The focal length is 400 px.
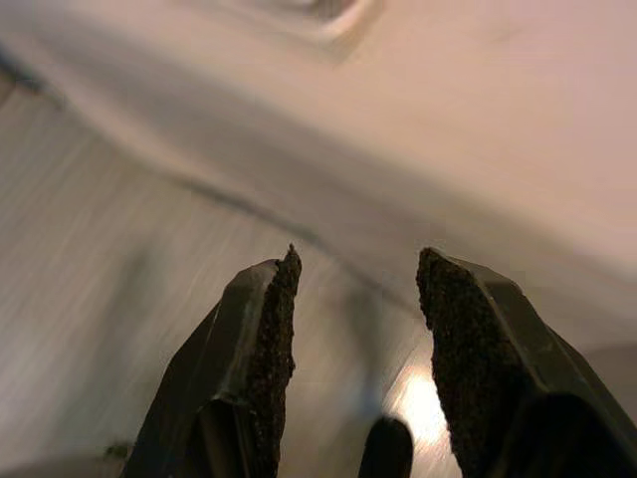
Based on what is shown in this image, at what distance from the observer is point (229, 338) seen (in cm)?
6.8

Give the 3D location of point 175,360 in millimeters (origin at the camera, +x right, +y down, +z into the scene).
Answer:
(-25, 22, 71)

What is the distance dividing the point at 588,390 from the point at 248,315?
0.054 meters

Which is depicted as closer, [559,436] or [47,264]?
[559,436]

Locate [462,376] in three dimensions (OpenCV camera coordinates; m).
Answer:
(0.028, 0.027, 0.078)

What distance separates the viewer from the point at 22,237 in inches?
34.18

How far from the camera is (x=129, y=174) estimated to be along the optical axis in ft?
2.910

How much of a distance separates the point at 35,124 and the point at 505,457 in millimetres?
1129

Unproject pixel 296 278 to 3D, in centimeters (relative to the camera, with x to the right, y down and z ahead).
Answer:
(-0.6, 1.1, 10.6)

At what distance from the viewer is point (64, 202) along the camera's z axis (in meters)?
0.877

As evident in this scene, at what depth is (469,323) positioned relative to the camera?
77mm

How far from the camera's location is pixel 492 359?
0.067 metres

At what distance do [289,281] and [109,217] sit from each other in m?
0.891

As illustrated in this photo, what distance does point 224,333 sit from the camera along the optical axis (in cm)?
7.0

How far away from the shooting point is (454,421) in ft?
0.263

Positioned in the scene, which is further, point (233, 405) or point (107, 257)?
point (107, 257)

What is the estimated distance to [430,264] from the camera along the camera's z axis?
107mm

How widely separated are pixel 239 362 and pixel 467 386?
0.139ft

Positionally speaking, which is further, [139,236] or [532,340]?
[139,236]

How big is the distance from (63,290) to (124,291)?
0.137 meters

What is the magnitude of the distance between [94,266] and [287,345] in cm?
89.6
